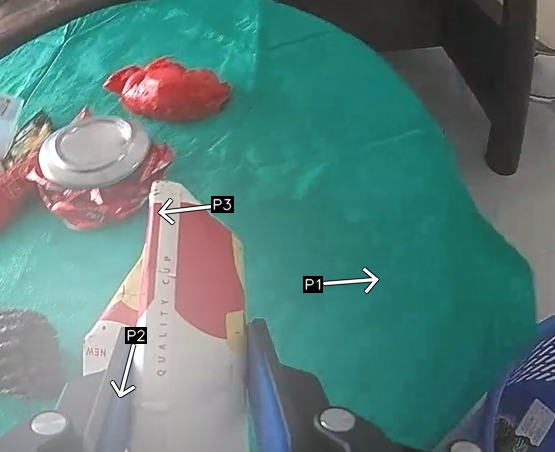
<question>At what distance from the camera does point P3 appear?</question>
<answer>4.4 inches</answer>
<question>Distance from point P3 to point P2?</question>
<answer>1.9 inches</answer>
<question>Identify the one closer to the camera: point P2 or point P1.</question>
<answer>point P2</answer>
